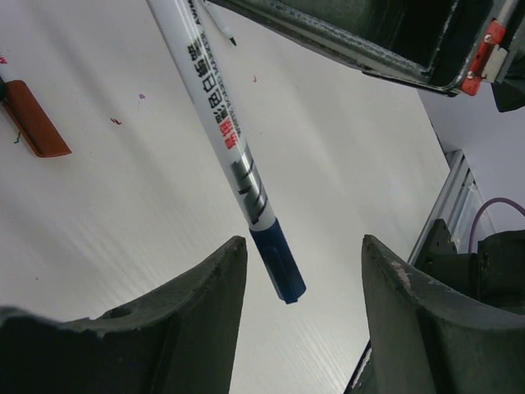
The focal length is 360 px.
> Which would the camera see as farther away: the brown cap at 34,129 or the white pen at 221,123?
The brown cap.
